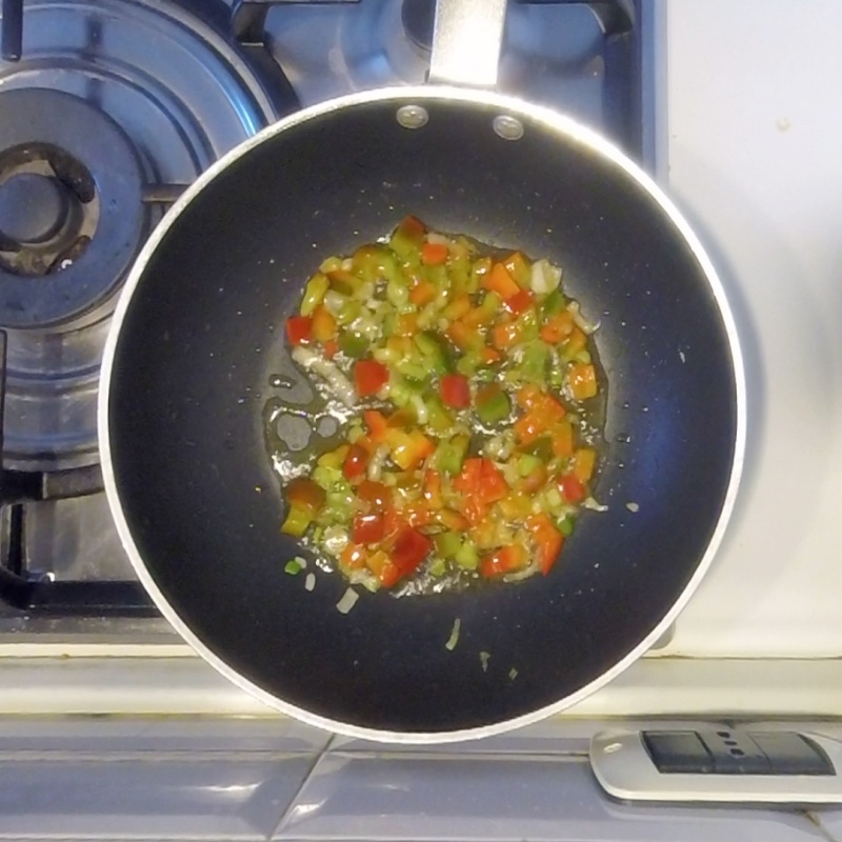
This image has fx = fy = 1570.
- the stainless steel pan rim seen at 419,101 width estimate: 0.250 m.
